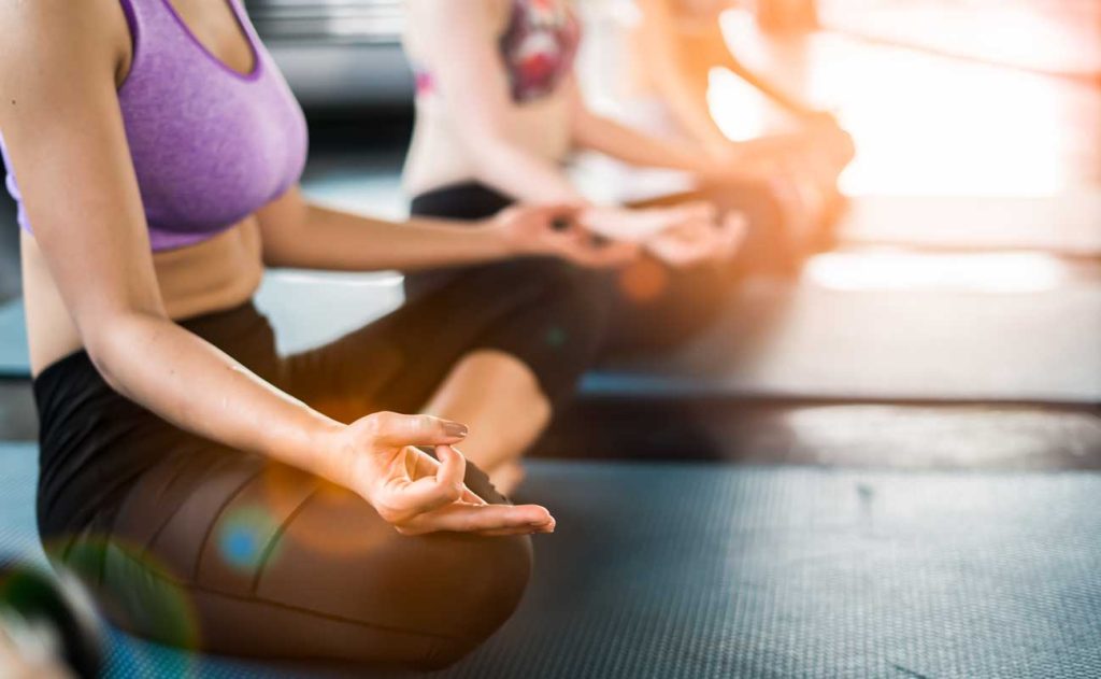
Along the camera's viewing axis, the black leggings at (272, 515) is 1.4m out.
